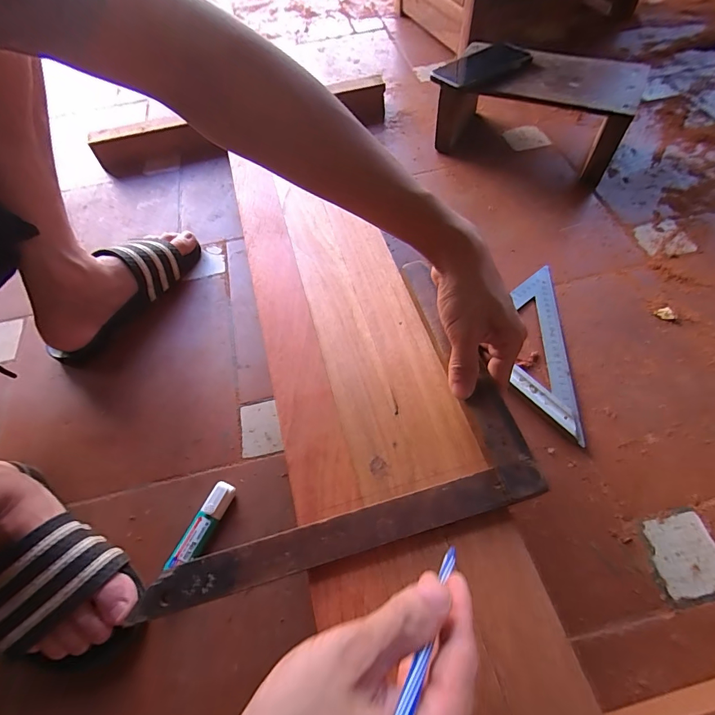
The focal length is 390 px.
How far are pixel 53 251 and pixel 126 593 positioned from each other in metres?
0.38

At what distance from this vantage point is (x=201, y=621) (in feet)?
1.22

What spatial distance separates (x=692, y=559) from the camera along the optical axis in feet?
1.22

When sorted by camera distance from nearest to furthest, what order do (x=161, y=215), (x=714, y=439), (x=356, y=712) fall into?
(x=356, y=712) < (x=714, y=439) < (x=161, y=215)

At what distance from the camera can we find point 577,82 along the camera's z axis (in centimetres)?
60.8

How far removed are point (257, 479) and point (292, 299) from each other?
206 millimetres

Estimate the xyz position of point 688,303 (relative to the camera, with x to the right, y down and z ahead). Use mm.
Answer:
(437, -72, 512)

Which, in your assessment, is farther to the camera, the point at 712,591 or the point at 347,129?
the point at 712,591

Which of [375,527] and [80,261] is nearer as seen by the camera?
[375,527]

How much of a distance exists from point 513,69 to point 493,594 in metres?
0.73

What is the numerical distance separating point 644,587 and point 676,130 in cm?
79.2

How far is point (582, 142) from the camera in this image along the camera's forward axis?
761 mm

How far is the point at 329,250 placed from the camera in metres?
0.46

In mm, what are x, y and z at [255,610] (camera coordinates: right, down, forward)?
(-99, 245, 376)

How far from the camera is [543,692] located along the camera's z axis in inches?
9.78

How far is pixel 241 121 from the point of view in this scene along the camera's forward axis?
26.9 centimetres

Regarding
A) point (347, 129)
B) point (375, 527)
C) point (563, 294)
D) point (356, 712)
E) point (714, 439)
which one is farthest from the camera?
point (563, 294)

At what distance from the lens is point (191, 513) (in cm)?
42.2

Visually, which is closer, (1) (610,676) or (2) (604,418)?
(1) (610,676)

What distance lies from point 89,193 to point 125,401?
467mm

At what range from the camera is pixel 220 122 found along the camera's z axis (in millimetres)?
271

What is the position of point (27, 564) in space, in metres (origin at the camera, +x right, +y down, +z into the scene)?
(-0.288, 0.180, 0.338)

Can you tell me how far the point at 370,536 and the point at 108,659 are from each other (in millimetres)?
283
